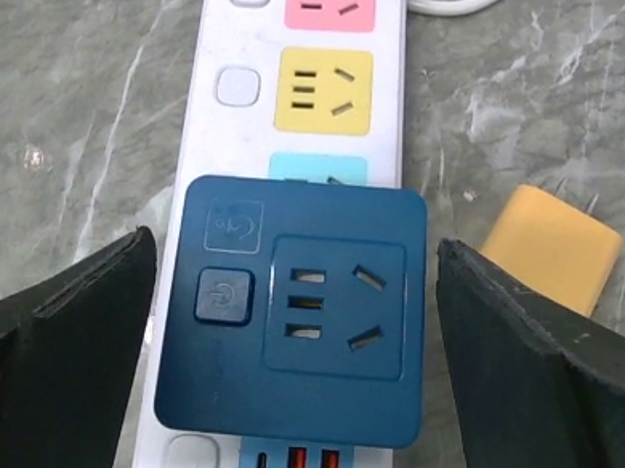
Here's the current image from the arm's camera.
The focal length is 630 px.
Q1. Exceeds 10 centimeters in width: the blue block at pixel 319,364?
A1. No

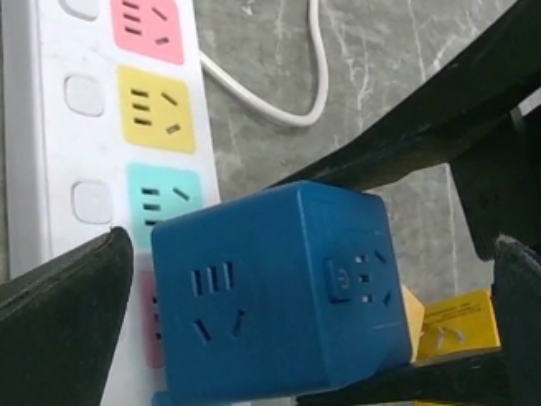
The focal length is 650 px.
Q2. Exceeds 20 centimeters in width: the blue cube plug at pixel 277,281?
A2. No

